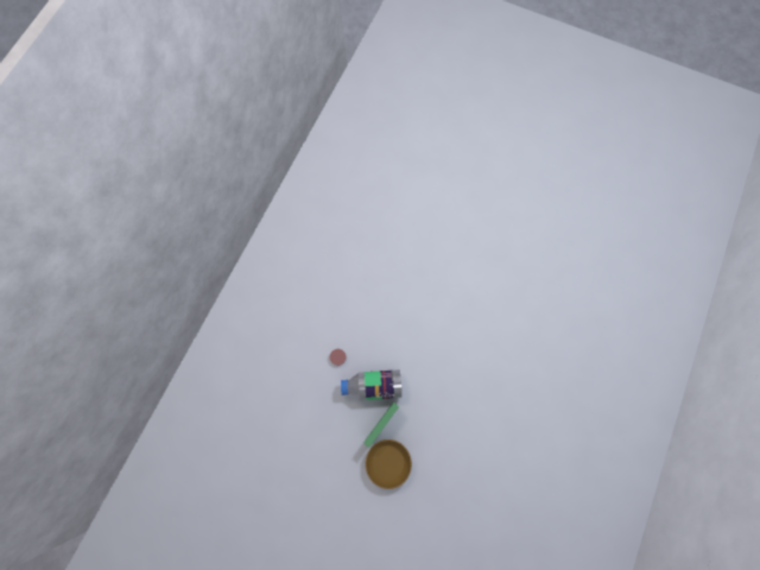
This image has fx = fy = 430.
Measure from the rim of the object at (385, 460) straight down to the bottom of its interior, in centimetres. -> 1.9
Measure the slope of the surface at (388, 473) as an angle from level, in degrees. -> 2
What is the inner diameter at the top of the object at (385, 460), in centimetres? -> 8.5
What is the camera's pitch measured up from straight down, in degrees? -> 13
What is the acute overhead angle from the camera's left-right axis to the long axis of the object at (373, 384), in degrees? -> 4
